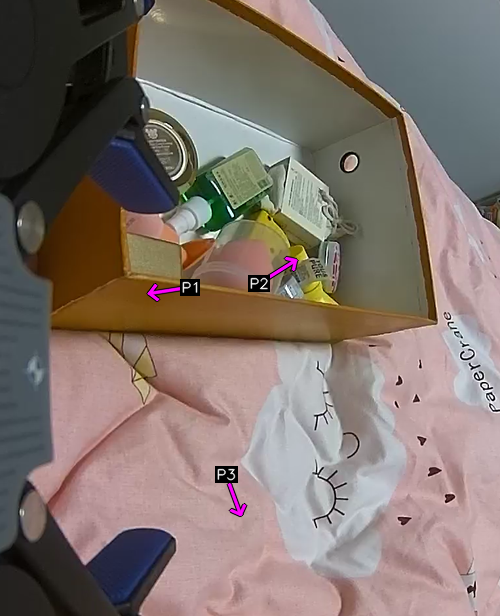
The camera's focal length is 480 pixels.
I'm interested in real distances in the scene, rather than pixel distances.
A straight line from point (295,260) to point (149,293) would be 0.19 m long.
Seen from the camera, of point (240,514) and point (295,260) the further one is point (295,260).
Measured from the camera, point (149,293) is 0.24 m away.
